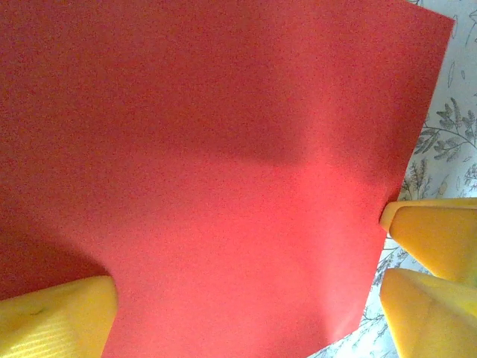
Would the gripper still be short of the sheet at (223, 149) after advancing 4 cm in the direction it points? No.
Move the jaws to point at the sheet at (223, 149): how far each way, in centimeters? 0.8 to the left / 3.8 up
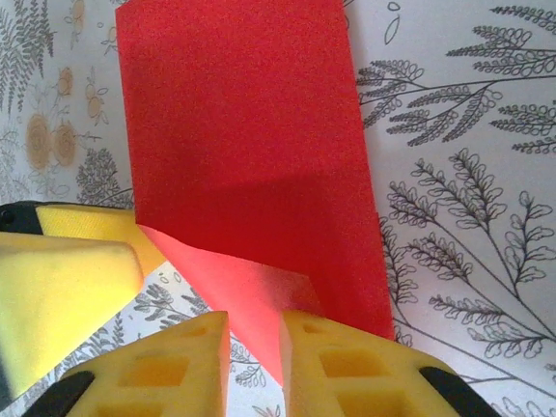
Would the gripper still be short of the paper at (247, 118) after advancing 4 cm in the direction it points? Yes.
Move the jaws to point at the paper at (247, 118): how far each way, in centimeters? 0.2 to the left / 3.5 up
